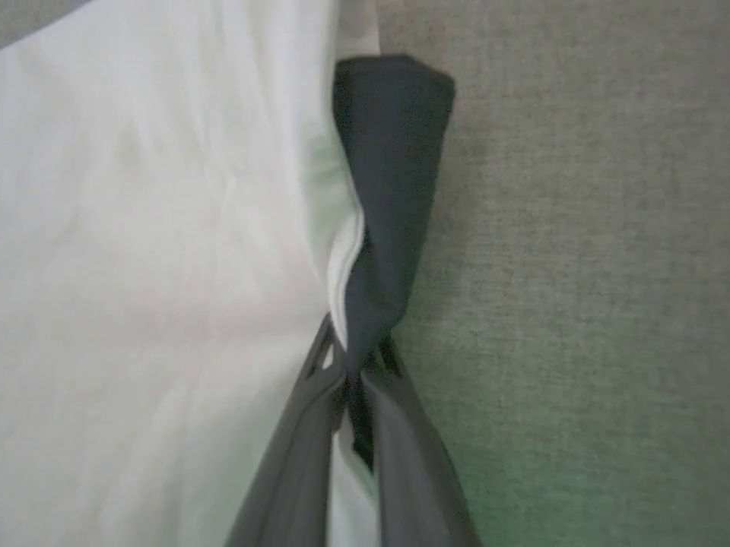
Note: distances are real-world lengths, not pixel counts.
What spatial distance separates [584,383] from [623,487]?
2.5 cm

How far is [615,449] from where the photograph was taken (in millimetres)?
87

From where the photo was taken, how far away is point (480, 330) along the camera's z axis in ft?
0.315

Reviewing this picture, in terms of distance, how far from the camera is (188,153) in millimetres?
115

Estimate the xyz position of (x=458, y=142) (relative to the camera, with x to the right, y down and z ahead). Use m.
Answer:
(0.026, -0.036, 0.105)

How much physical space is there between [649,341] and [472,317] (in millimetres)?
41

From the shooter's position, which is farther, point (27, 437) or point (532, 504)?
point (27, 437)

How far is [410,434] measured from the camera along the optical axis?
0.065 m

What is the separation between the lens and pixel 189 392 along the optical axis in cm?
10.5

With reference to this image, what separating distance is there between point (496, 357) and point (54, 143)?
16.1cm

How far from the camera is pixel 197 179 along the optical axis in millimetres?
113

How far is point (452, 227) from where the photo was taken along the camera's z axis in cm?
10.1

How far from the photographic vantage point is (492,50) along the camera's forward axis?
4.24 inches

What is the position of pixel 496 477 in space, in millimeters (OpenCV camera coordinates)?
(32, 50, 91)

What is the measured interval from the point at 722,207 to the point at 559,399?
0.202 feet

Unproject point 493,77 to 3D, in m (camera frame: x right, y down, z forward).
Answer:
(0.036, -0.056, 0.106)

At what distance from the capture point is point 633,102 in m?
0.099

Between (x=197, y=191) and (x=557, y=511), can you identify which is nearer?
(x=557, y=511)

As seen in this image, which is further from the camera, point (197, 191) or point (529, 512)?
point (197, 191)

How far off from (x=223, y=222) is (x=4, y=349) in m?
0.090

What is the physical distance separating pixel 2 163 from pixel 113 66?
57 mm
